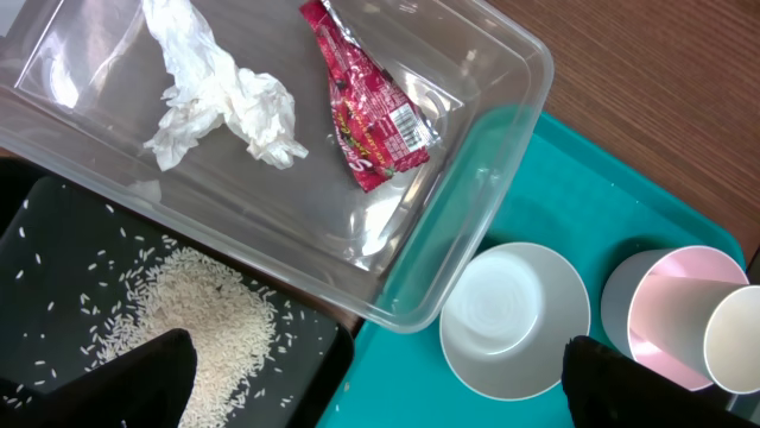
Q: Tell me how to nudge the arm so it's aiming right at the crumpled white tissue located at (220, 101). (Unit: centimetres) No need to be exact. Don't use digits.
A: ten centimetres left, then three centimetres up
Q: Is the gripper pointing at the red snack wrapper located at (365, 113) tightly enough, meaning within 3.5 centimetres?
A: yes
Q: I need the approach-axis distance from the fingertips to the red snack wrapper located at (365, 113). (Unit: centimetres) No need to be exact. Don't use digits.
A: twenty-one centimetres
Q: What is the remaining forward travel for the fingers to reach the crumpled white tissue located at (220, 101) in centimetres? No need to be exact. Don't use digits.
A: eighteen centimetres
